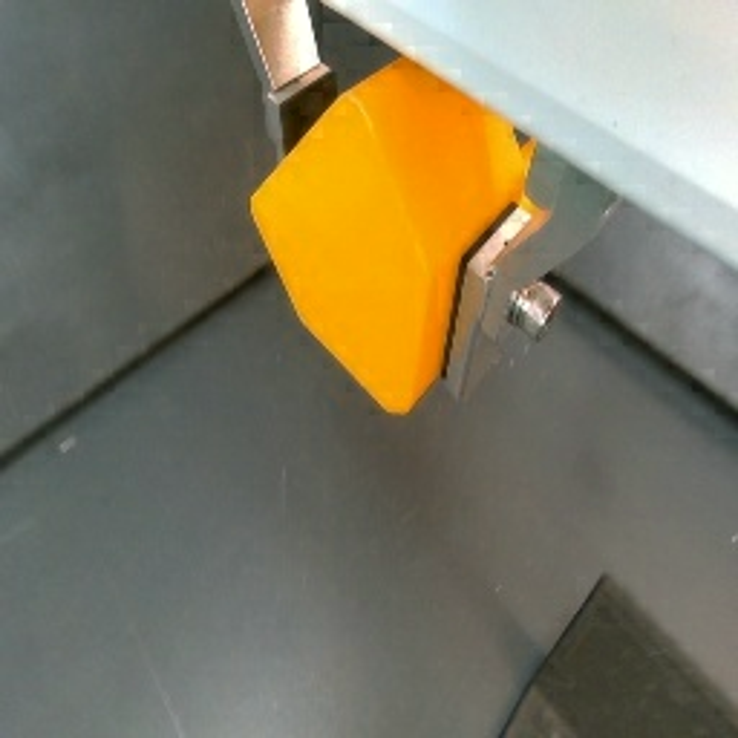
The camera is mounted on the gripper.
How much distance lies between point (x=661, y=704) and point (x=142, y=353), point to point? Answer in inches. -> approximately 9.6 inches
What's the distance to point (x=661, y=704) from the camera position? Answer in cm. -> approximately 14.1 centimetres
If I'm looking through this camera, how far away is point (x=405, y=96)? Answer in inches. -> approximately 4.0 inches
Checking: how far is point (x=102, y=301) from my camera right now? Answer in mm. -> approximately 223 millimetres
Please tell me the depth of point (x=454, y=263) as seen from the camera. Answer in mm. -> approximately 107 millimetres
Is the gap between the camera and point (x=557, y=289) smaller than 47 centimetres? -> yes
